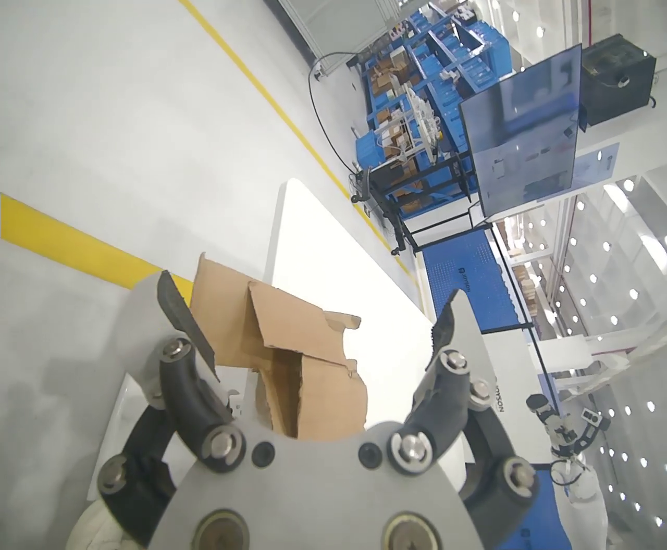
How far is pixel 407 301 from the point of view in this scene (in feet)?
2.235

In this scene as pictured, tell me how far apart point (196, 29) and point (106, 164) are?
3.486 feet

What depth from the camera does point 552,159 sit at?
2013 millimetres

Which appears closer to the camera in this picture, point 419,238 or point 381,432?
point 381,432

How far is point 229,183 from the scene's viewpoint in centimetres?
110.4

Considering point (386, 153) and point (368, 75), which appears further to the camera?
point (368, 75)

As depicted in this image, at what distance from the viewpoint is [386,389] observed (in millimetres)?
436

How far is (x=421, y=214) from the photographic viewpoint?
3418 millimetres

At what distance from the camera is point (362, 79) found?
479.9cm

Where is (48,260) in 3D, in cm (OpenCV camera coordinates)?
(-63.5, -4.5, 54.3)

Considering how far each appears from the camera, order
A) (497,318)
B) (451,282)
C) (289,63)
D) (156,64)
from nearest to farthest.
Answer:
(156,64)
(289,63)
(497,318)
(451,282)

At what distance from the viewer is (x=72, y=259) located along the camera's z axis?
22.99 inches

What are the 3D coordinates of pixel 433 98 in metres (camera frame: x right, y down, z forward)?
(1.543, -2.444, 3.230)

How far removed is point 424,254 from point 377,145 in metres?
1.862

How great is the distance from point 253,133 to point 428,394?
5.223ft

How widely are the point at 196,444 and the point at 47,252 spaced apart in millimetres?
787

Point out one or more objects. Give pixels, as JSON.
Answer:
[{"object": "carton", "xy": [292, 354]}]

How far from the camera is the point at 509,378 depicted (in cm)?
266.1
